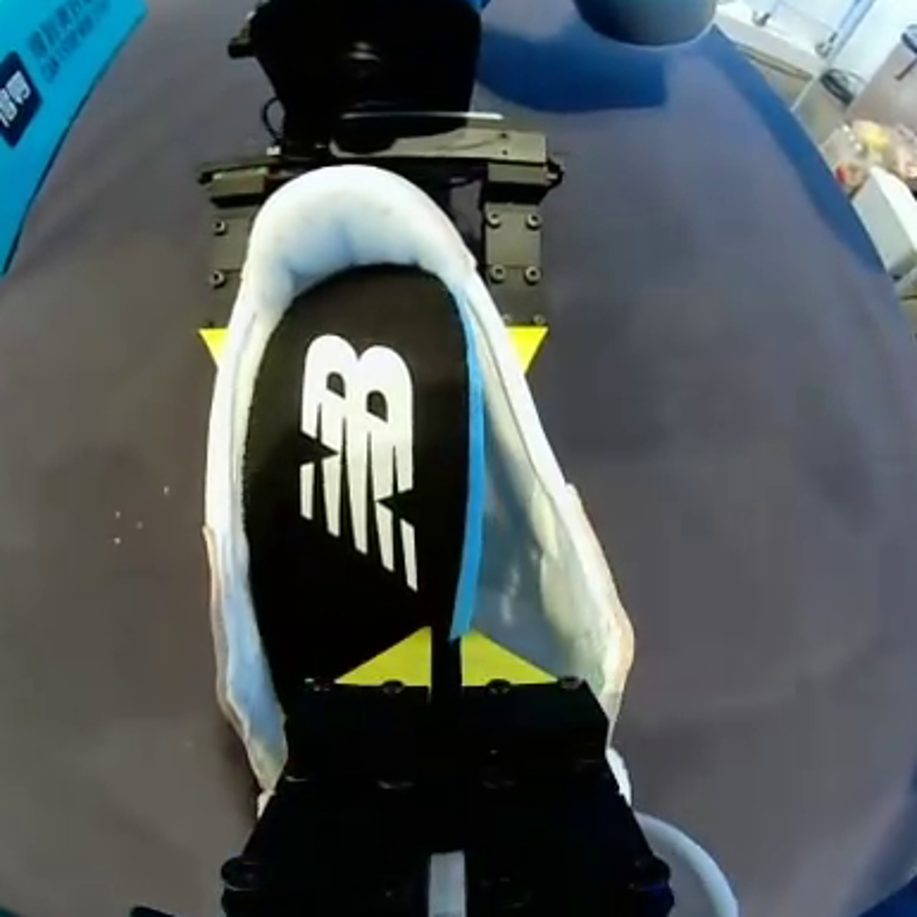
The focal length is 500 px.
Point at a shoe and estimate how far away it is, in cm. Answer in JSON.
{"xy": [391, 498], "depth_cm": 10.4}
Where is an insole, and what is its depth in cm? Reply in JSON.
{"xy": [365, 420], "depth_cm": 10.6}
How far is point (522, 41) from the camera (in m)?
0.301
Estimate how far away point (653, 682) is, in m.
0.186
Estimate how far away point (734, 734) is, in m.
0.180
